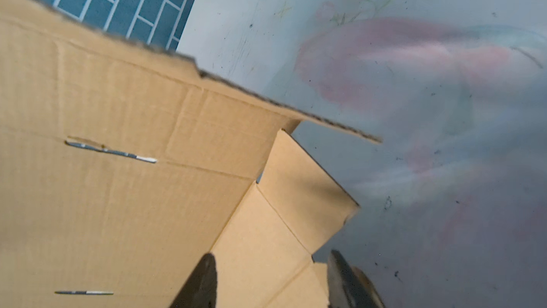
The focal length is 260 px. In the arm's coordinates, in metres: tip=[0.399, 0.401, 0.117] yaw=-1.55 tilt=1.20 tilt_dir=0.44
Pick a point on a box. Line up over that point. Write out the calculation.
Box: at (23, 215)
Where the gripper would land: (385, 272)
Error right in the picture ≈ -0.109 m
Error up in the picture ≈ 0.024 m
Picture right, in the arm's axes = (cos(yaw), sin(yaw)) = (cos(-1.55), sin(-1.55)) = (0.021, -1.000)
Picture up, in the arm's axes = (-sin(yaw), cos(yaw)) = (1.000, 0.021)
Move = error right * picture right + error up * picture up = -0.109 * (0.021, -1.000) + 0.024 * (1.000, 0.021) = (0.022, 0.110) m
Goal = tip + move = (0.399, 0.401) + (0.022, 0.110) = (0.421, 0.511) m
Length of the move = sqrt(0.022^2 + 0.110^2) = 0.112 m
Lined up already (within 0.02 m)? 0.112 >= 0.02, so no
